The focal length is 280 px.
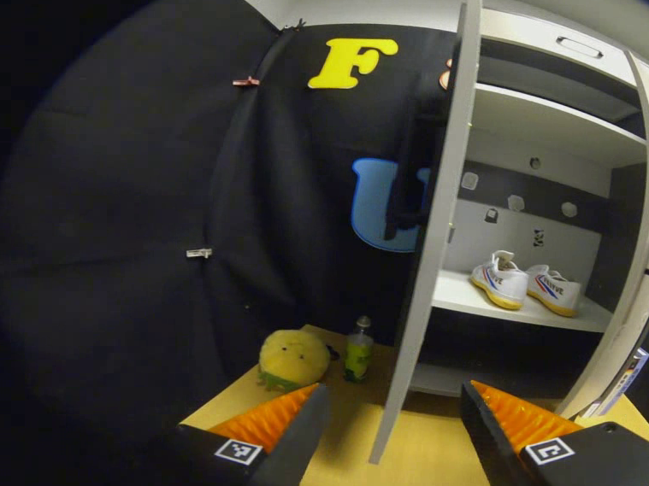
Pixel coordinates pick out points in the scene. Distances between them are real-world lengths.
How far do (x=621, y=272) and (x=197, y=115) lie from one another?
50.04 inches

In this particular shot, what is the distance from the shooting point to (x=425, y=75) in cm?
72.4

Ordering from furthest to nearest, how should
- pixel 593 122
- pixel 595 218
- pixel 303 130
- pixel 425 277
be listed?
pixel 303 130, pixel 595 218, pixel 593 122, pixel 425 277

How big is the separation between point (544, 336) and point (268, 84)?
1.377m

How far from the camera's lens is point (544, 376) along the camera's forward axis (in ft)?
1.282

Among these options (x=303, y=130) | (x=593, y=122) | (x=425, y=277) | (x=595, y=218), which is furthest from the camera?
(x=303, y=130)

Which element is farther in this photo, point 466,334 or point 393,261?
point 393,261

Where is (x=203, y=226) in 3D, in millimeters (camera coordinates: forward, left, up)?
(891, 426, 68)

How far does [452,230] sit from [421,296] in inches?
20.16

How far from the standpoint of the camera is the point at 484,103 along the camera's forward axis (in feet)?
1.387

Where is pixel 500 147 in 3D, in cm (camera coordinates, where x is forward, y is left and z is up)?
(56.2, -43.6, 29.8)

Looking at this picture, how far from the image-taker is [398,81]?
2.483 ft

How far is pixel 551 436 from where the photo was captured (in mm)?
48

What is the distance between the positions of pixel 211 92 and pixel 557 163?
3.562 feet

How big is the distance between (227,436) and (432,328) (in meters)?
0.695

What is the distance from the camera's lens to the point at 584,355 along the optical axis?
0.373m

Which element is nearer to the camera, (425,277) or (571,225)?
(425,277)

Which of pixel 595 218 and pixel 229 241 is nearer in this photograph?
pixel 595 218

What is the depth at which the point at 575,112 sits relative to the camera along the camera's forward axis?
0.969 ft

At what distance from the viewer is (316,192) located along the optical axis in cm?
87.7

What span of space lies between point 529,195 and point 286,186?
0.745 m

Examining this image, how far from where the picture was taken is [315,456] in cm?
34.8

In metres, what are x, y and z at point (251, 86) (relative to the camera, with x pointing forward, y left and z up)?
(0.875, 0.327, 0.680)
